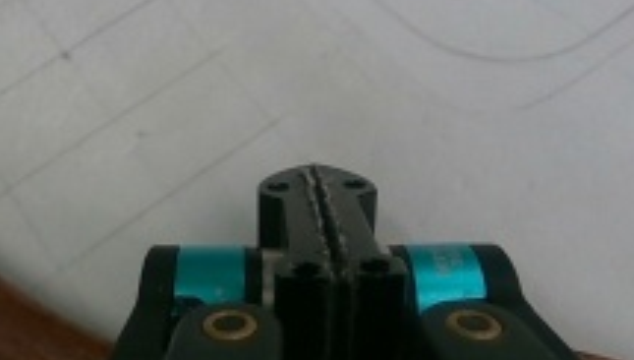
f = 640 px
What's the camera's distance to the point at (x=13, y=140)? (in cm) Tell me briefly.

The point at (x=13, y=140) lies at roughly 11.8 centimetres from the camera.

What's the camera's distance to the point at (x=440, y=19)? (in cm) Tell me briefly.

The point at (x=440, y=19) lies at roughly 13.2 centimetres from the camera.

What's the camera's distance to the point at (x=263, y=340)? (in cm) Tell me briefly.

The point at (x=263, y=340) lies at roughly 6.4 centimetres from the camera.

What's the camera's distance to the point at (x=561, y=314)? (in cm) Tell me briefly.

The point at (x=561, y=314) lies at roughly 11.0 centimetres from the camera.

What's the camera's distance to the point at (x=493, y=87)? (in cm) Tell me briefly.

The point at (x=493, y=87) lies at roughly 12.7 centimetres from the camera.

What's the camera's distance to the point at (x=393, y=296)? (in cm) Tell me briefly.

The point at (x=393, y=296) lies at roughly 7.3 centimetres from the camera.

